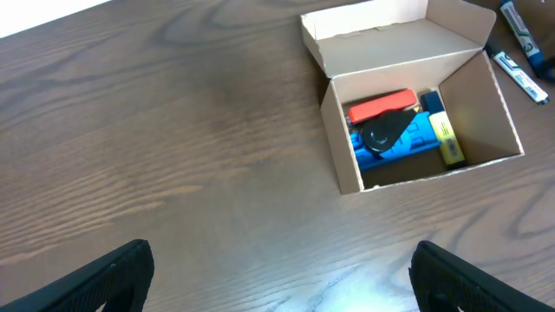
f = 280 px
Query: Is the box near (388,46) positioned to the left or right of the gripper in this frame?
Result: right
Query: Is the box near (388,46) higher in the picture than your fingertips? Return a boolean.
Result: true
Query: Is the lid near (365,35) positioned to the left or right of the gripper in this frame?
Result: right
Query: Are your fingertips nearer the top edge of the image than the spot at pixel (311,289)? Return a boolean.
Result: true
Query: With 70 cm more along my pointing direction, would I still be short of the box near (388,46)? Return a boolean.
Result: false
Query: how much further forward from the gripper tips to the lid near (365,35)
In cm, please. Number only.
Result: 37.9
